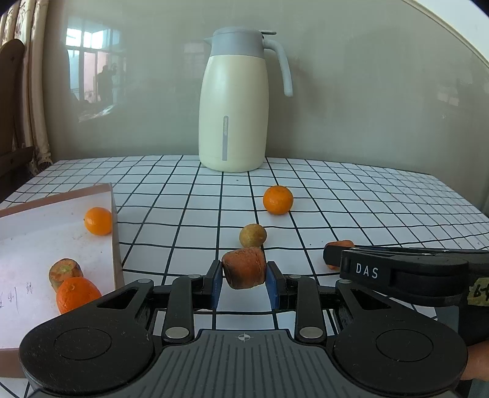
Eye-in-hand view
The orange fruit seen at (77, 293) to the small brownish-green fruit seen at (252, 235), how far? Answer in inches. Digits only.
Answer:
6.5
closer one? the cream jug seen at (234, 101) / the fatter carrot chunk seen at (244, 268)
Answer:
fatter carrot chunk
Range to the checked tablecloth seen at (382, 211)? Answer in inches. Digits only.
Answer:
12.7
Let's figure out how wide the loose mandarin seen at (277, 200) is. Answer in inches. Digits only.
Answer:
1.6
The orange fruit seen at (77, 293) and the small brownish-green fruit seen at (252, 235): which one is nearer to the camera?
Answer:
orange fruit
